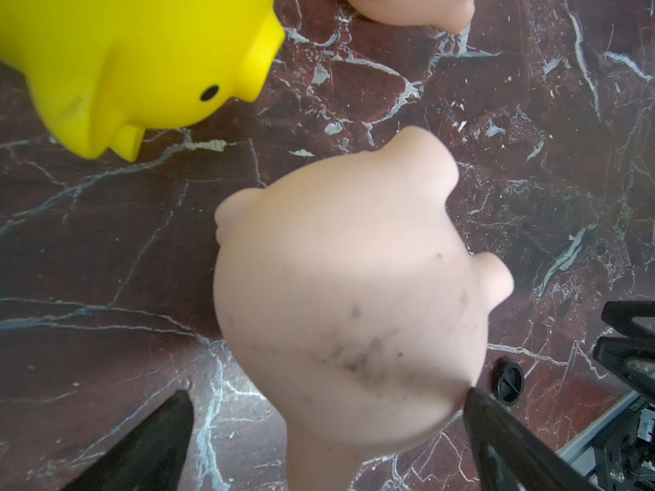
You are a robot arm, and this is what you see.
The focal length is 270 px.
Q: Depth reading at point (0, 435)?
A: 0.117 meters.
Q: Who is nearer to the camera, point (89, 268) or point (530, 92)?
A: Point (89, 268).
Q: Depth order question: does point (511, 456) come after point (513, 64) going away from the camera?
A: No.
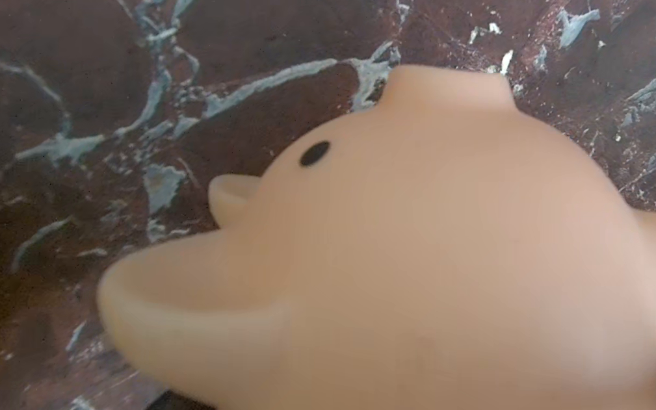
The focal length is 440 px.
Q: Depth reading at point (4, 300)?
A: 0.149 meters.
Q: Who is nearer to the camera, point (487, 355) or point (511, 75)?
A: Point (487, 355).
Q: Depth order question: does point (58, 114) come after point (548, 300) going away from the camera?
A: Yes.
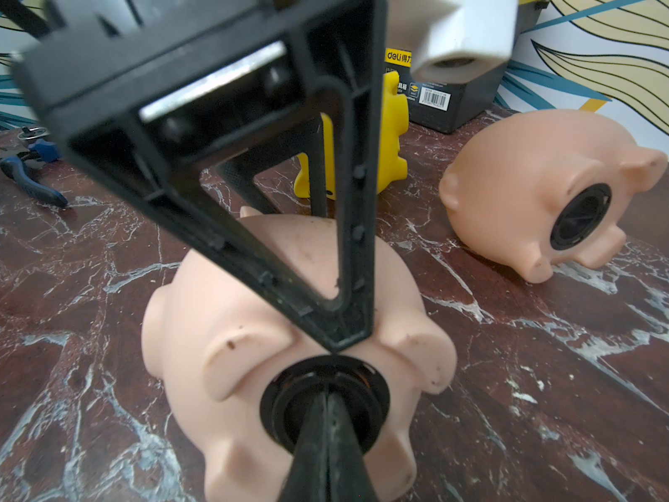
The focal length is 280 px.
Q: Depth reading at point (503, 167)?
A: 0.179 meters.
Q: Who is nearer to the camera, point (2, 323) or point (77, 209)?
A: Point (2, 323).
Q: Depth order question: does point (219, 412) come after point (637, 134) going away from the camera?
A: No.
